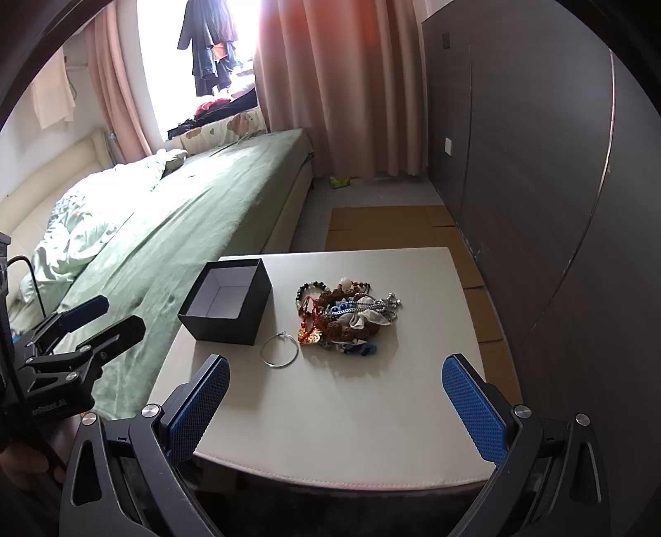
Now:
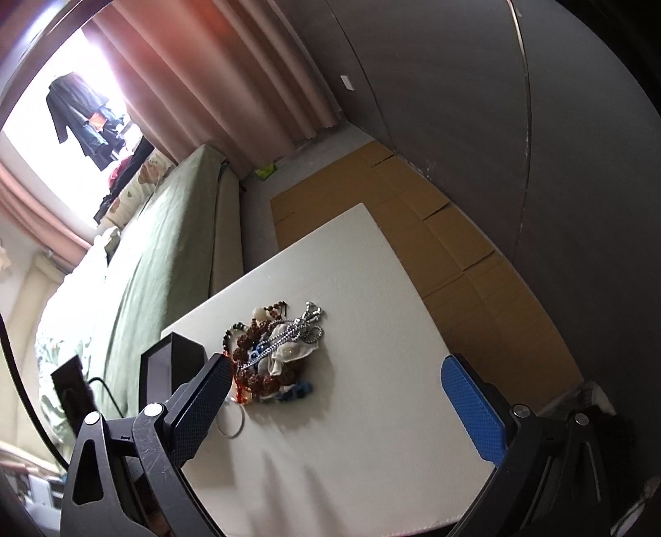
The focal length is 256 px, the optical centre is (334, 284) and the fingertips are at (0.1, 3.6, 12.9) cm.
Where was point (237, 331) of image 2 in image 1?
[315, 288]
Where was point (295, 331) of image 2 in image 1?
[379, 306]
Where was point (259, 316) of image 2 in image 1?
[345, 284]
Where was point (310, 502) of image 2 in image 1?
[337, 441]
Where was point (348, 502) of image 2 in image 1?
[374, 448]
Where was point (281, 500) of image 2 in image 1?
[307, 435]
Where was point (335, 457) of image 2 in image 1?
[377, 407]
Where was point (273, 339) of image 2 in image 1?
[360, 303]
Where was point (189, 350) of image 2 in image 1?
[264, 282]
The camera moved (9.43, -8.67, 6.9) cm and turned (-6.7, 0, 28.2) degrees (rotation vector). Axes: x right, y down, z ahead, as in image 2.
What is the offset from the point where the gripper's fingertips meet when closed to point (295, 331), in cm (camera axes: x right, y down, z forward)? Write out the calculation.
Same point in image 1: (379, 306)
Lens distortion: small
Without the rotation = (379, 306) rotated by (6.7, 0, -28.2) degrees = (377, 253)
Disparity in x = 377 - 295 = 82 px
Pixels from centre = 377 - 334 = 43 px
Depth = (focal length * move right - pixels from centre * move ahead) / disparity = (256 * 9.43 - 43 * 6.9) / 82 = (2414.08 - 296.7) / 82 = 2117.38 / 82 = 25.8 cm
Right of the camera = (x - centre x) * depth / focal length = (295 - 334) * 25.8 / 256 = -3.9 cm
Down from the camera = (y - centre y) * depth / focal length = (331 - 284) * 25.8 / 256 = 4.7 cm
Offset = (right, down, depth) - fingertips = (-3.9, 4.7, 25.8) - (0.1, 3.6, 12.9) = (-4.0, 1.1, 12.9) cm
Between the fingers? no
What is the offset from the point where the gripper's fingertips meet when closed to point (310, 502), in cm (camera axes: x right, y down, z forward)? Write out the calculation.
Same point in image 1: (337, 441)
Lens distortion: too large to triangulate
Estimated depth: about 16.9 cm
Right of the camera: about -2.1 cm
Down from the camera: about 20.0 cm
Offset = (right, down, depth) - fingertips = (-2.1, 20.0, 16.9) - (0.1, 3.6, 12.9) = (-2.2, 16.4, 4.0) cm
Between the fingers? no
